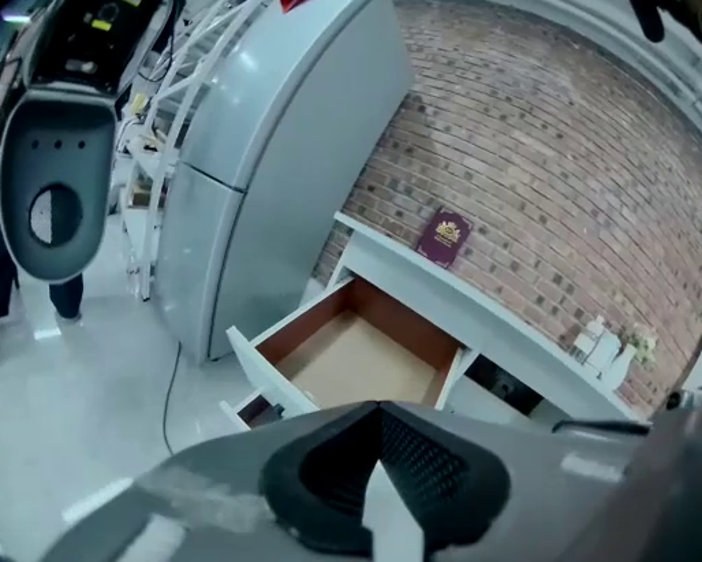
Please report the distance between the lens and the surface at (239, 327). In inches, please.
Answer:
31 inches
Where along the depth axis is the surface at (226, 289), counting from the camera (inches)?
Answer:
25 inches
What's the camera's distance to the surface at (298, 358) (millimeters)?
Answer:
390 millimeters
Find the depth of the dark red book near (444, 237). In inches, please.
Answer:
30 inches
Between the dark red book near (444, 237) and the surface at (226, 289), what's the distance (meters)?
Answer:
0.81 meters
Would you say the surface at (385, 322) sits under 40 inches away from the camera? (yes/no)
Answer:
yes
